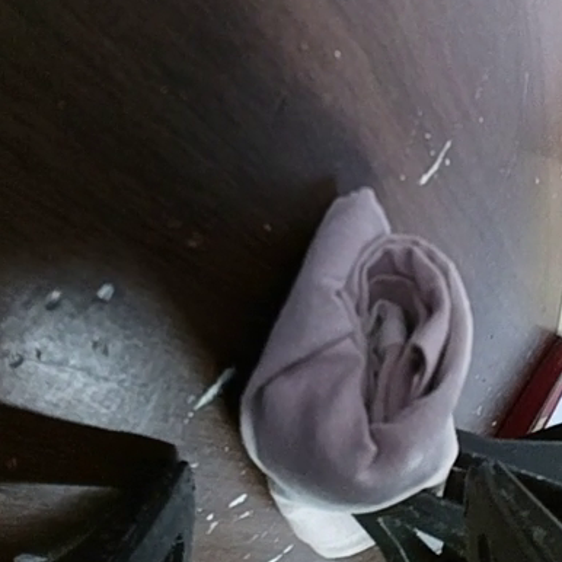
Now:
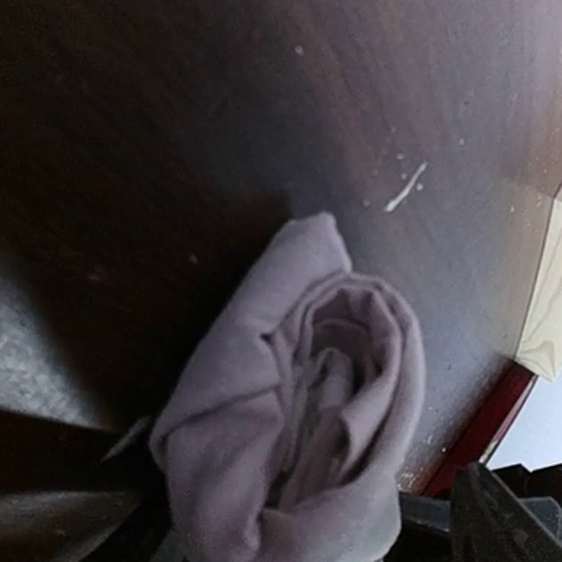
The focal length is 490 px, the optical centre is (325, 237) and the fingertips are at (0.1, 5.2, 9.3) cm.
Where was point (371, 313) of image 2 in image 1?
[415, 265]
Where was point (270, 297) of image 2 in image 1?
[334, 261]
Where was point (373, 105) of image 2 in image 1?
[401, 94]
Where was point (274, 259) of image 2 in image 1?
[332, 230]
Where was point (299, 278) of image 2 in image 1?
[354, 243]
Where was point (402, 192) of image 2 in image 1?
[432, 167]
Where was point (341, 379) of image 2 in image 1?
[397, 322]
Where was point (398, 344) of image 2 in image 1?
[443, 285]
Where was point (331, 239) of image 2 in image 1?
[373, 209]
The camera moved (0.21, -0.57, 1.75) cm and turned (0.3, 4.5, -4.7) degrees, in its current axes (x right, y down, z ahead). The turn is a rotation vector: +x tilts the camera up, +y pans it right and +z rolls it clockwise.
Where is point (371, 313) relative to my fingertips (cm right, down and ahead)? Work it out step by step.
Same point in image 1: (415, 265)
Lens distortion: small
With the camera's turn undone = (415, 265) rotated by (-0.3, -4.5, 4.7) degrees = (373, 273)
Shift in y = 273 − 313 = -40 px
Pixels from centre = 273 − 237 = 36 px
Depth = (focal length × move down − pixels from centre × move ahead) / shift = (490 × (-0.57) − 36 × 1.75) / (-40) = (-279.3 − 63) / (-40) = -342.3 / (-40) = 8.6 cm
Right of the camera = (x − centre x) × depth / focal length = (371 − 325) × 8.6 / 490 = 0.8 cm
Down from the camera = (y − centre y) × depth / focal length = (313 − 237) × 8.6 / 490 = 1.3 cm
Offset = (right, down, depth) − fingertips = (0.8, 1.3, 8.6) − (0.1, 5.2, 9.3) = (0.7, -3.9, -0.7) cm
Between the fingers? no
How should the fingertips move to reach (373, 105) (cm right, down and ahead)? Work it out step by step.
Same point in image 1: (401, 94)
Lens distortion: small
With the camera's turn undone = (401, 94) rotated by (-0.3, -4.5, 4.7) degrees = (373, 103)
Shift in y = 103 − 105 = -2 px, too small to triangulate
Depth ≈ 8.9 cm
Right of the camera = (x − centre x) × depth / focal length = (373 − 325) × 8.9 / 490 = 0.9 cm
Down from the camera = (y − centre y) × depth / focal length = (105 − 237) × 8.9 / 490 = -2.4 cm
Offset = (right, down, depth) − fingertips = (0.9, -2.4, 8.9) − (0.1, 5.2, 9.3) = (0.8, -7.6, -0.4) cm
Between the fingers? no
